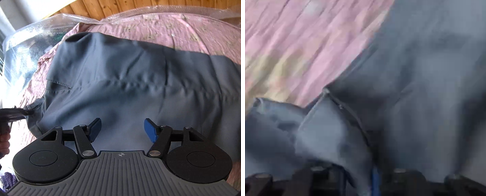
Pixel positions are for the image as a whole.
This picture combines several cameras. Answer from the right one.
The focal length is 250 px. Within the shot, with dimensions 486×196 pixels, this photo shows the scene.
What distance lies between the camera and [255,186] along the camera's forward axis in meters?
0.08

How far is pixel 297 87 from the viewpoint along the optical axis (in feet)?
0.70

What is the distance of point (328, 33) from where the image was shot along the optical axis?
0.793 ft

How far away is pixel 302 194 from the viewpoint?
0.08 metres
